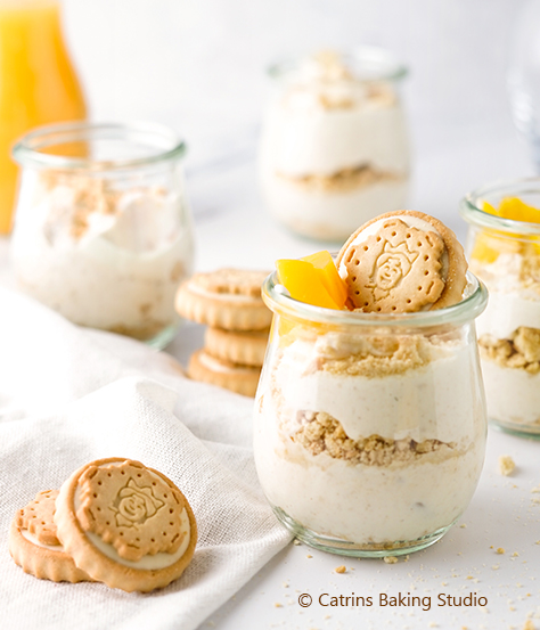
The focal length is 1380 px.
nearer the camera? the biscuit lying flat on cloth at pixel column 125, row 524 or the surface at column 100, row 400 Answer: The biscuit lying flat on cloth at pixel column 125, row 524.
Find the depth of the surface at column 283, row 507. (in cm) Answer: 43.4 cm.
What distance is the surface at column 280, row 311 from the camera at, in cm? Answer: 42.1 cm.
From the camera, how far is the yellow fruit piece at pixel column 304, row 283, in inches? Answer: 16.5 in.
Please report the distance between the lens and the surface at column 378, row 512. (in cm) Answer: 41.7 cm.
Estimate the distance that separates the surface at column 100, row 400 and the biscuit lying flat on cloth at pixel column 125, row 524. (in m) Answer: 0.091 m.
